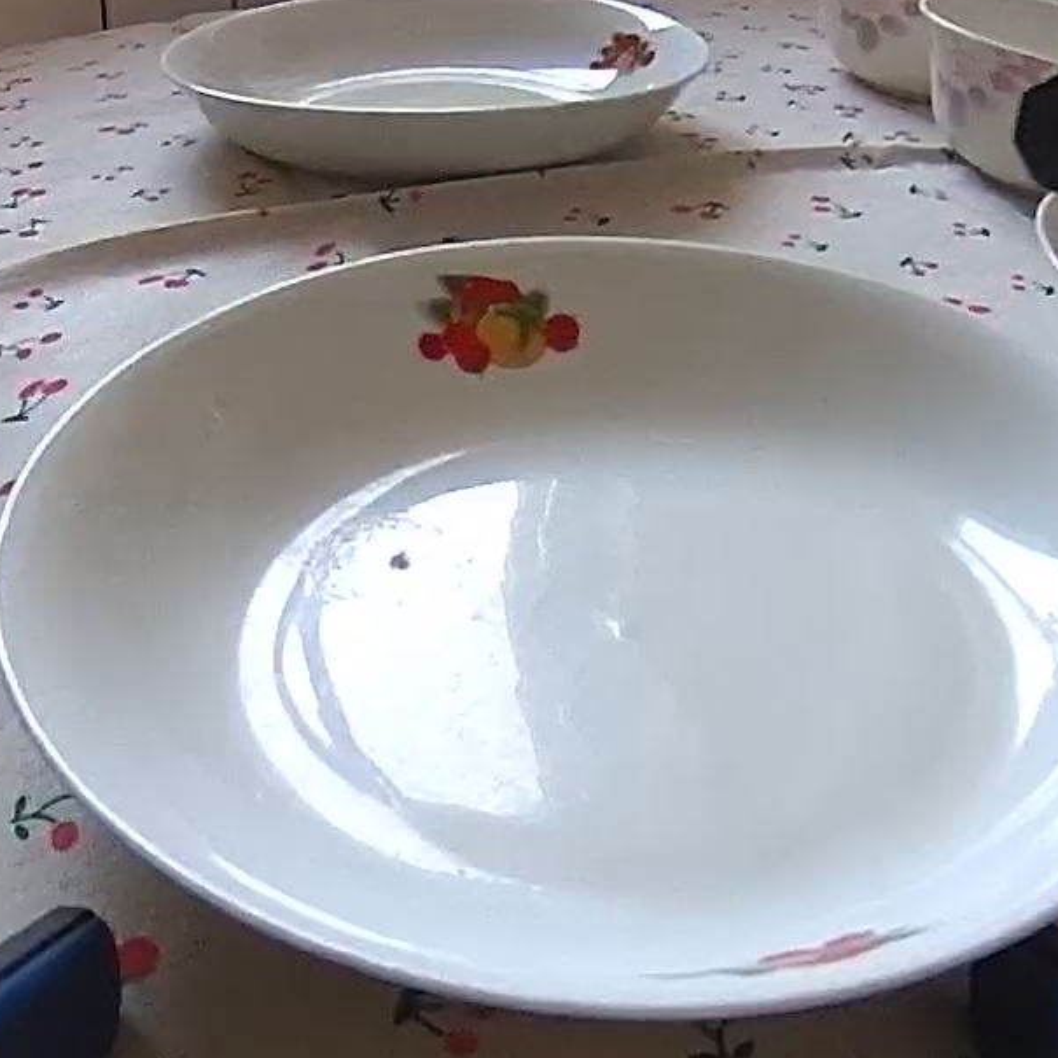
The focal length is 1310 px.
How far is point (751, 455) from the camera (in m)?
0.239
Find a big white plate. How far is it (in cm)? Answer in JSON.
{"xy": [322, 67], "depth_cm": 44.6}
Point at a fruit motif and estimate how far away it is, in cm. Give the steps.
Pixel: (488, 327)
Endpoints: (427, 312), (576, 347)
Size in the image = sqrt((576 - 427)^2 + (347 - 312)^2) = 153 px
Physical size: about 3.0 cm
Distance = focal length * physical size / size in the image = 1310 * 3.0 / 153 = 25.7 cm
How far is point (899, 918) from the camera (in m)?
0.145
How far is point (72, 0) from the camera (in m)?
0.726
